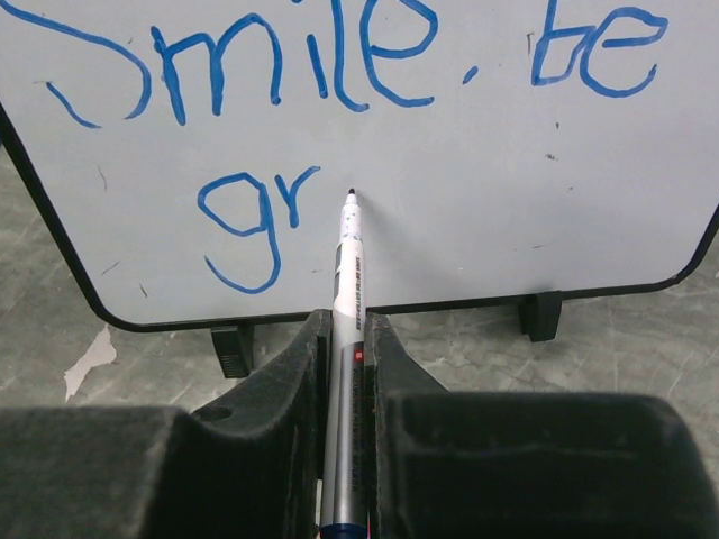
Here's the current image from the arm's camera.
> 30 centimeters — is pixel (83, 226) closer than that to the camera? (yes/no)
Yes.
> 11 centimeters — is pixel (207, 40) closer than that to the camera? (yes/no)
No.
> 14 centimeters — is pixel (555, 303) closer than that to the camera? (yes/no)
No.
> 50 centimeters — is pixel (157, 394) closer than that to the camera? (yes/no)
Yes.
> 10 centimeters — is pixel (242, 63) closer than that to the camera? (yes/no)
No.
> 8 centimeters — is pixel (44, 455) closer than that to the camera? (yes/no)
Yes.
